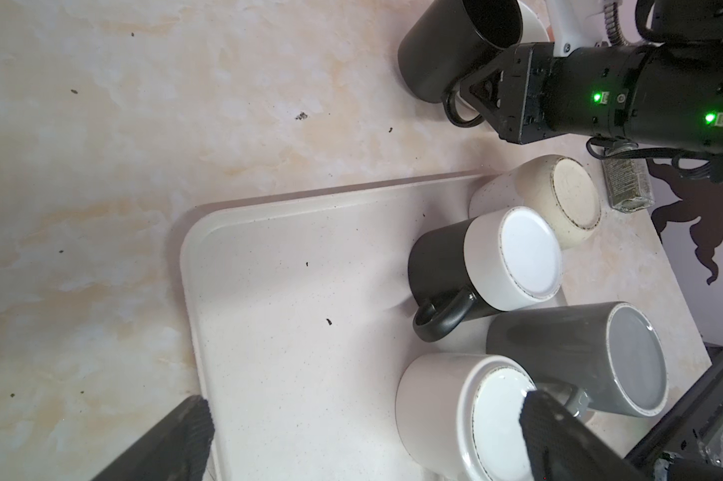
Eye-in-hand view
1. In the camera's image, would moving the white mug at (550, 184) straight to the left head it toward the handle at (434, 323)?
yes
2. If I crop a thin strip at a time from the right side, which of the handle or the white mug at (550, 184) stays in the picture longer?
the handle
